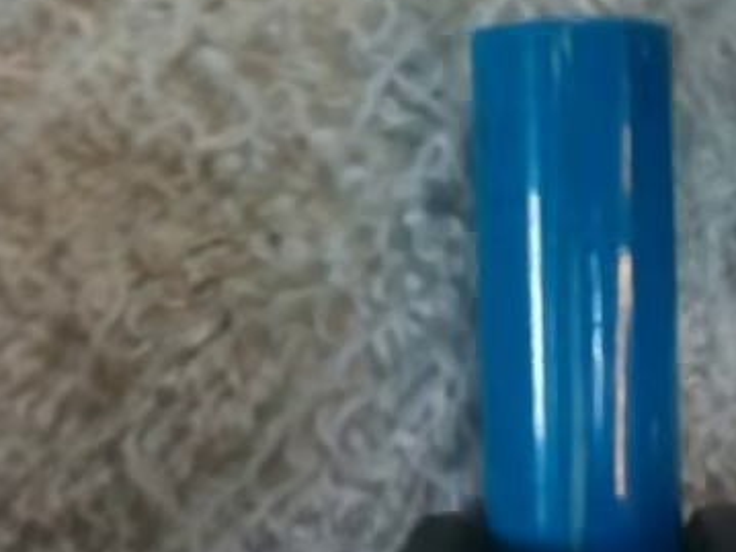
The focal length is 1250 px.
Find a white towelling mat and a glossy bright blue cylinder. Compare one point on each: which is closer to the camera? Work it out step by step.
White towelling mat: at (160, 115), depth ≈ 11.1 cm
Glossy bright blue cylinder: at (577, 302), depth ≈ 8.9 cm
Compare the depths: 8.9 < 11.1
Closer to the camera: glossy bright blue cylinder
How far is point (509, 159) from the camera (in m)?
0.09
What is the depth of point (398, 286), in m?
0.12
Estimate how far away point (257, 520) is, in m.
0.12
